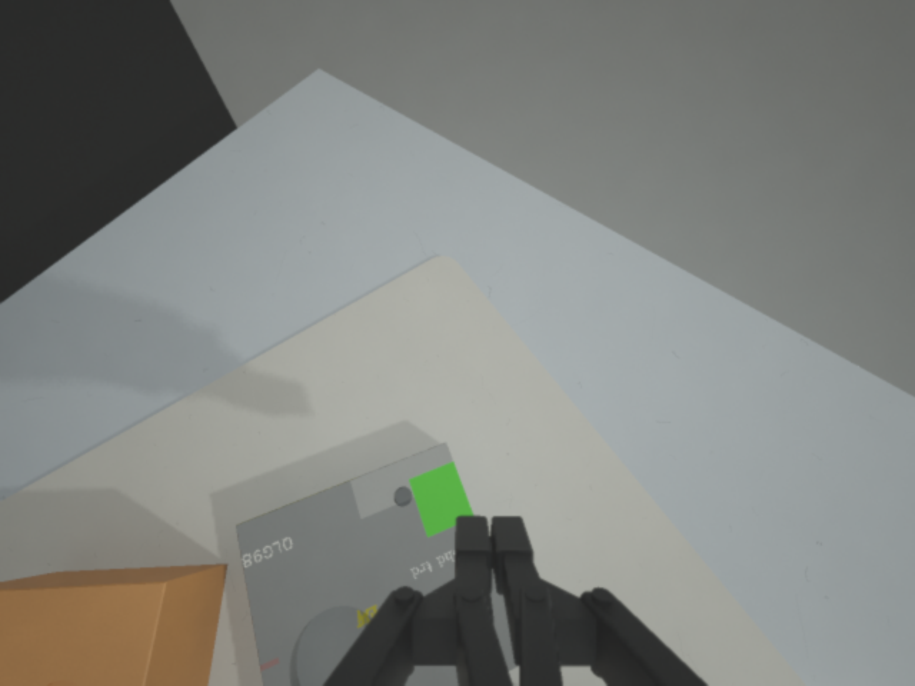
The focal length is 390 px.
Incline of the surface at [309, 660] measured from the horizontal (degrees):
0 degrees
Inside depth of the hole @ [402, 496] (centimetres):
1 cm
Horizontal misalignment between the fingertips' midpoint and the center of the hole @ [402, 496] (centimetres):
4 cm
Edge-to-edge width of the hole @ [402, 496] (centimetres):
1 cm
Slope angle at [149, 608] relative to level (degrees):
0 degrees
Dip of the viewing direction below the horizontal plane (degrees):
68 degrees
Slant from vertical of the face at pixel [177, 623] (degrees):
0 degrees
